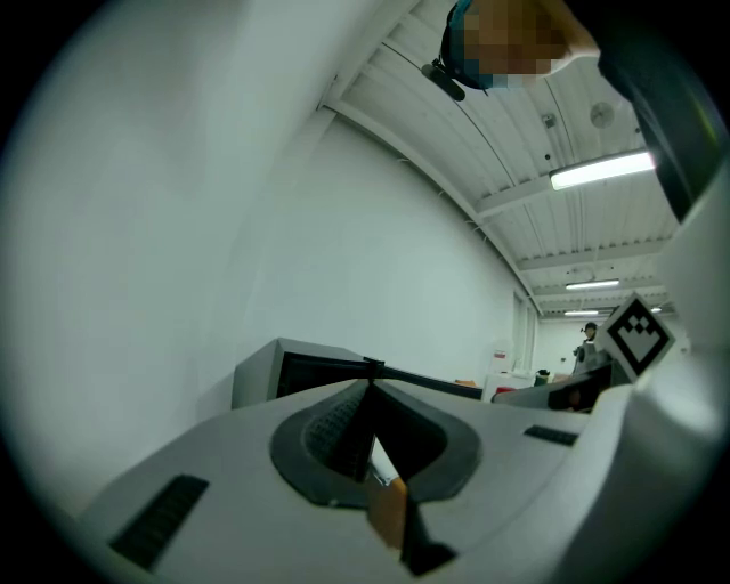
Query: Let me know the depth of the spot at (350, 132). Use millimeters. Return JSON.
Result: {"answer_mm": 1211}
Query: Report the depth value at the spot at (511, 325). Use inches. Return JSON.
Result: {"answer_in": 110.7}
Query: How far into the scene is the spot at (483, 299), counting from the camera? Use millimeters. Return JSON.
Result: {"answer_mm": 2112}
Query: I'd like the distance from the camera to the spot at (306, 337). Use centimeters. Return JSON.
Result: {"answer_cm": 86.3}
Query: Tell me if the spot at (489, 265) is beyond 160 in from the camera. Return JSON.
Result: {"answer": false}
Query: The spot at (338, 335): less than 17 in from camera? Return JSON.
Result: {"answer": false}
